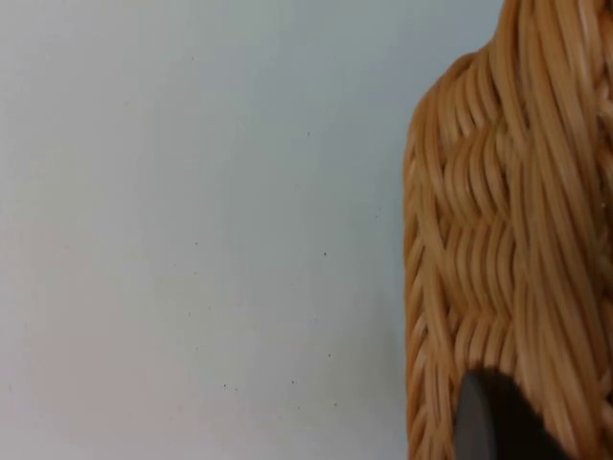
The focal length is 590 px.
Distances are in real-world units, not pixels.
Please compute the straight-line distance between the spot at column 281, row 367 and the spot at column 11, row 241.
Answer: It comes to 123 mm.
The spot at column 281, row 367 vs the spot at column 122, row 374: is the first one farther from the camera?
Answer: yes
Could you estimate how far the spot at column 11, row 241 is from the camera?
Answer: Close to 215 mm.
Is it the case that the spot at column 49, row 24 is closer to the camera than the spot at column 316, row 352?
Answer: yes
